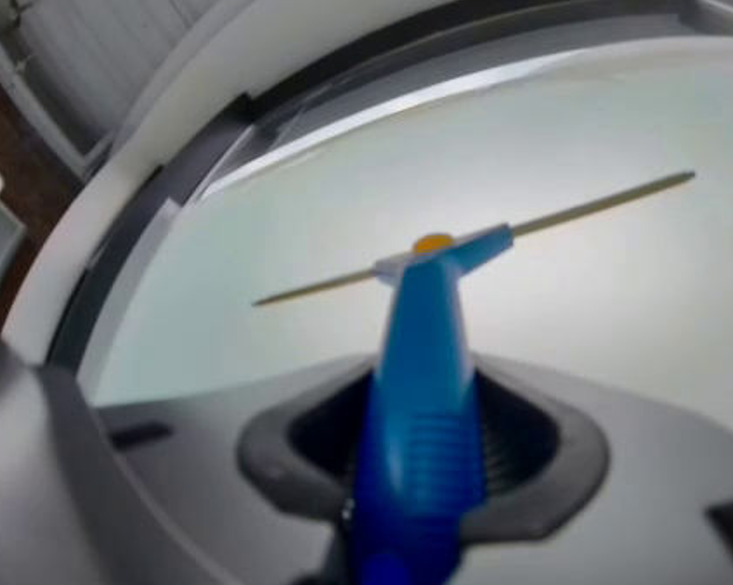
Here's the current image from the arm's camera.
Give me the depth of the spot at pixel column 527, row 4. 32.7 centimeters.
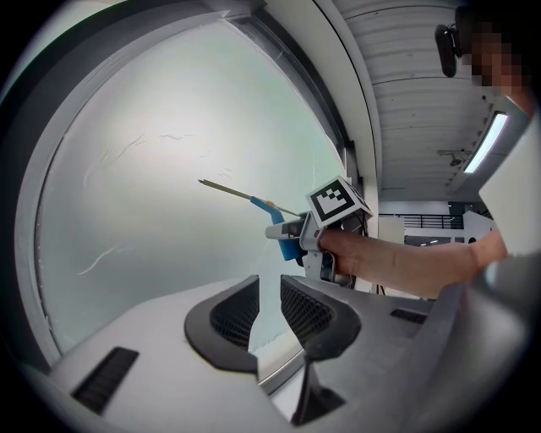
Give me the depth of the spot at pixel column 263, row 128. 36.1 centimeters.
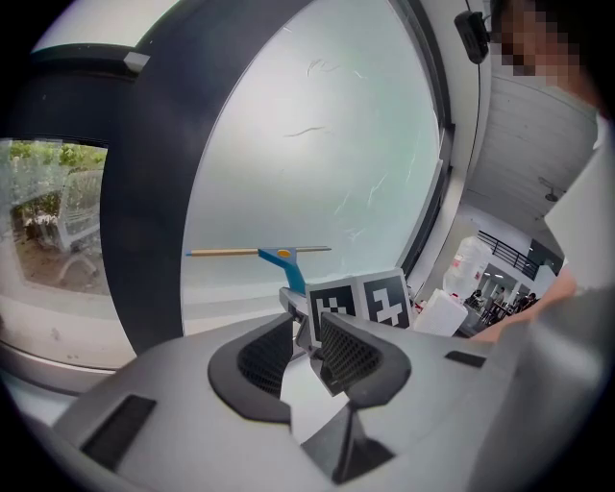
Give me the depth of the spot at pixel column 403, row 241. 112.0 centimeters.
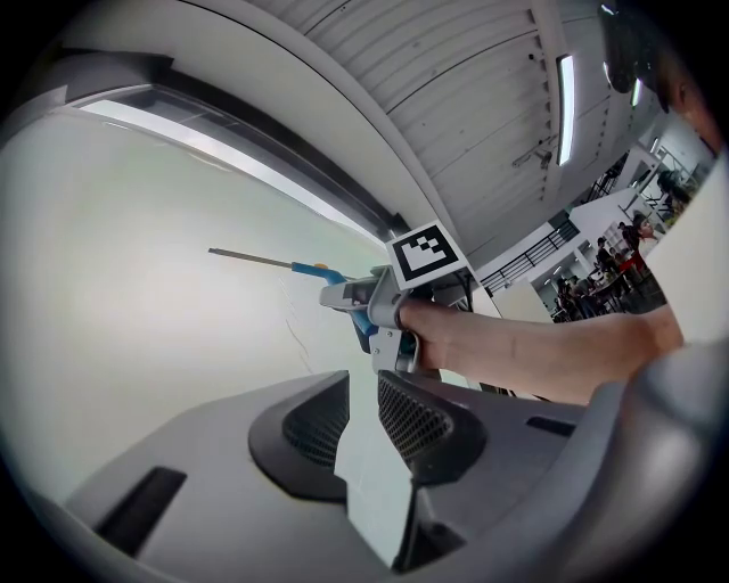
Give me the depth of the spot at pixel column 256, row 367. 17.1 centimeters.
